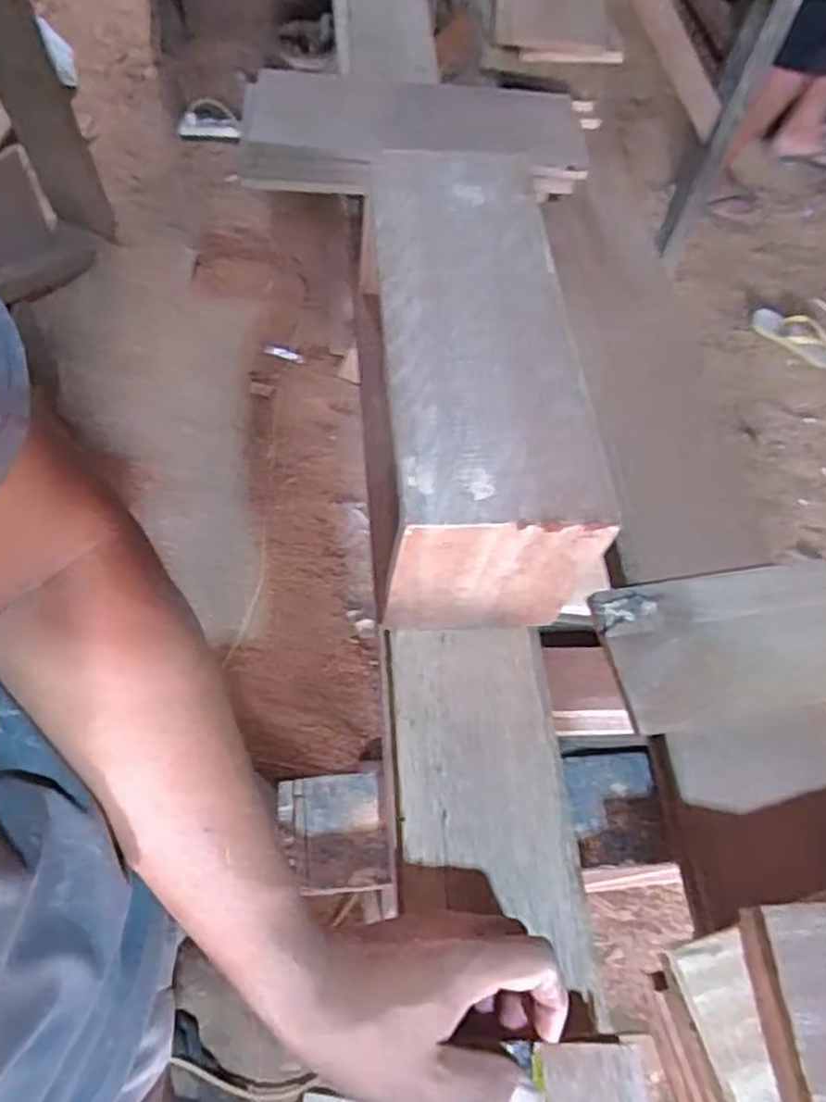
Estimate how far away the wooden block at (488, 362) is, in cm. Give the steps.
Opposite edges: (464, 154), (503, 626)
Real size ≈ 35.2 cm
Size in pixels = √((503 − 464)² + (626 − 154)²) = 474 px
Focal length ≈ 740 px
Depth = focal length × real size ÷ size in pixels = 740 × 35.2 ÷ 474 = 55.0 cm
